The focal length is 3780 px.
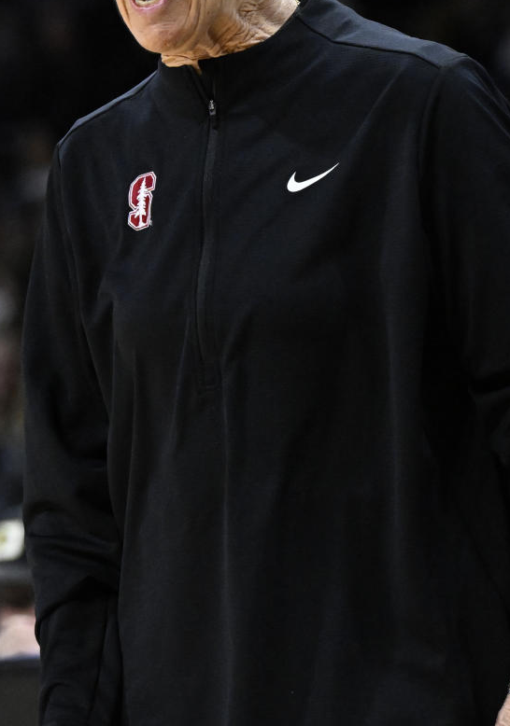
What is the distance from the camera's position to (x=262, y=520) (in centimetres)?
359

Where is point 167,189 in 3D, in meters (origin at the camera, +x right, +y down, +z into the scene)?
(-0.09, -0.18, 3.92)

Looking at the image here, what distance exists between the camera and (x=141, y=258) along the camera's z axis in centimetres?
390

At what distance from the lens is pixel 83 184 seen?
416 cm

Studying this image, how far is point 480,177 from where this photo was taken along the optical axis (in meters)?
3.63

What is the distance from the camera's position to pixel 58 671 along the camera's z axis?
3885 mm

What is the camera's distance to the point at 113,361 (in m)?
3.90

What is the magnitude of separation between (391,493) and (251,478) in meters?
0.14

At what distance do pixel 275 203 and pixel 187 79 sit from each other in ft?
0.98

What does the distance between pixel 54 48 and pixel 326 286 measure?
1617 cm

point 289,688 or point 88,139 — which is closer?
point 289,688

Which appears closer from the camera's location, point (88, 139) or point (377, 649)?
point (377, 649)

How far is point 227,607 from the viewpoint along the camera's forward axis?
3604 mm

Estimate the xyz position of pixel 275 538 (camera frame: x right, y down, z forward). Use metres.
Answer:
(0.02, 0.17, 3.59)

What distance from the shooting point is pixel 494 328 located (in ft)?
11.7

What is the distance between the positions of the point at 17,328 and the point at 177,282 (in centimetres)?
1245

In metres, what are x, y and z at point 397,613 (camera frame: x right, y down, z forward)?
(0.13, 0.23, 3.53)

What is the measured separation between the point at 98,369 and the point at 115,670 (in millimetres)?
324

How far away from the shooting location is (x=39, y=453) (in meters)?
4.09

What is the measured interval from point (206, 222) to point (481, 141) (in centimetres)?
32
